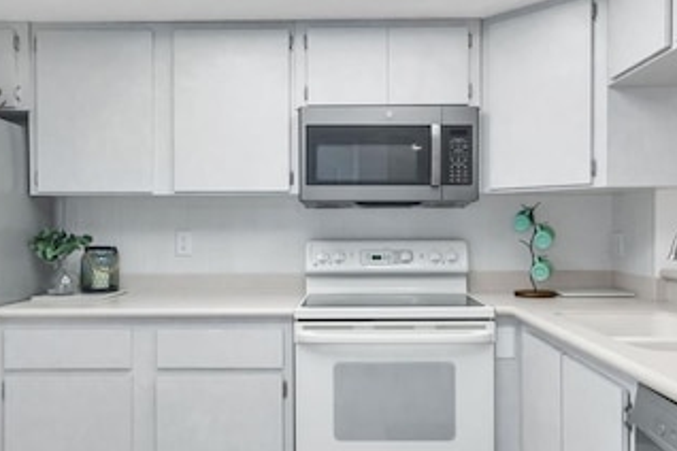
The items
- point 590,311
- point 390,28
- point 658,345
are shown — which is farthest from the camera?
point 390,28

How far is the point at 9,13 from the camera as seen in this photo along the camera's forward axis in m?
2.57

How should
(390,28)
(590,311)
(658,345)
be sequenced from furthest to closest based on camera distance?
(390,28)
(590,311)
(658,345)

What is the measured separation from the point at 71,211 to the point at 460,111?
1.91 m

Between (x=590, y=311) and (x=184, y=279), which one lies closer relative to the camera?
(x=590, y=311)

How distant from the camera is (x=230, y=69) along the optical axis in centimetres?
265

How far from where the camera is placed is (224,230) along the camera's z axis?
9.60 ft

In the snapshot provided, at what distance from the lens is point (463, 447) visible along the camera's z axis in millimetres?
2252

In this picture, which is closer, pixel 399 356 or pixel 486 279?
pixel 399 356

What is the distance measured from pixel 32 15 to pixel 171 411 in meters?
1.78

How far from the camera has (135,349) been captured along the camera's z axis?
235cm

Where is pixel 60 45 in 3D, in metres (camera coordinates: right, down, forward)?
(-1.23, -0.79, 2.66)

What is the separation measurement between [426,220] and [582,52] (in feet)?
3.30

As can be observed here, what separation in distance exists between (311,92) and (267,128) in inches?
10.0

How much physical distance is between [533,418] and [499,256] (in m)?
0.94

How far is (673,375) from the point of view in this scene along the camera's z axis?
119 cm

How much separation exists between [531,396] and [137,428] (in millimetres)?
1506

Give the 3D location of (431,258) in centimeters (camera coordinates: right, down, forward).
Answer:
(44, 16, 279)

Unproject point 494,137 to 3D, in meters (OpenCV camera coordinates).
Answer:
(0.68, -0.38, 2.58)

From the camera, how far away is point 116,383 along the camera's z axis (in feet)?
7.67

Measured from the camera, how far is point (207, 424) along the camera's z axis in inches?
91.6

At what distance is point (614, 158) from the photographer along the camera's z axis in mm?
2272

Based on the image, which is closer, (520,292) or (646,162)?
(646,162)
